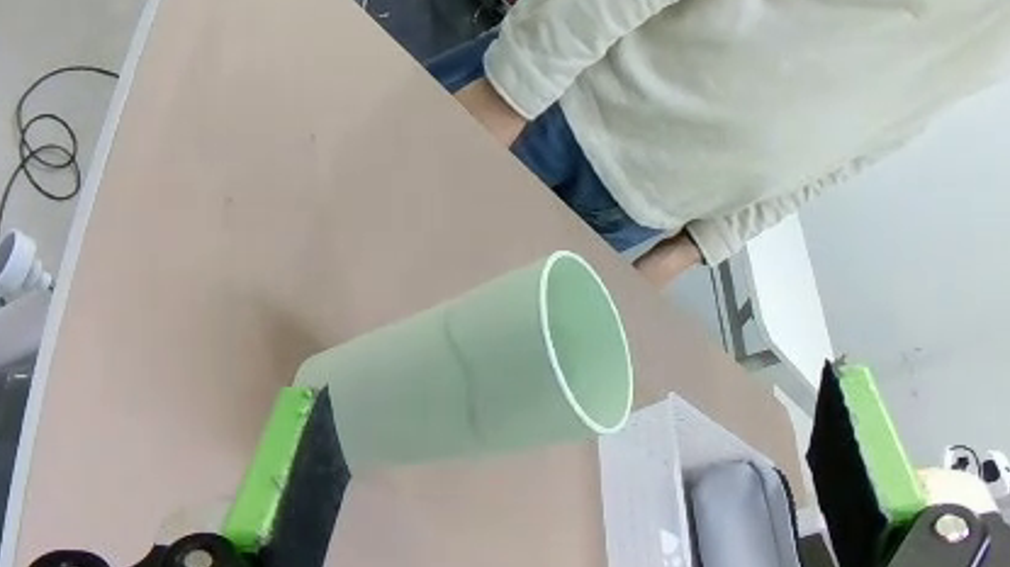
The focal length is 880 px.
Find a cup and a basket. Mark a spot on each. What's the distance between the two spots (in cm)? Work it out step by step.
Cup: at (473, 373), depth: about 38.1 cm
Basket: at (668, 529), depth: about 64.8 cm
Difference across the image: about 24.0 cm
Depth difference = 64.8 - 38.1 = 26.7 cm
Total distance = sqrt(difference across the image^2 + depth difference^2) = sqrt(24.0^2 + 26.7^2) = 35.9 cm
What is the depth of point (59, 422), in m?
0.314
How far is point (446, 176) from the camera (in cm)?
66.6
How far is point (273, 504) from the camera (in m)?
0.104
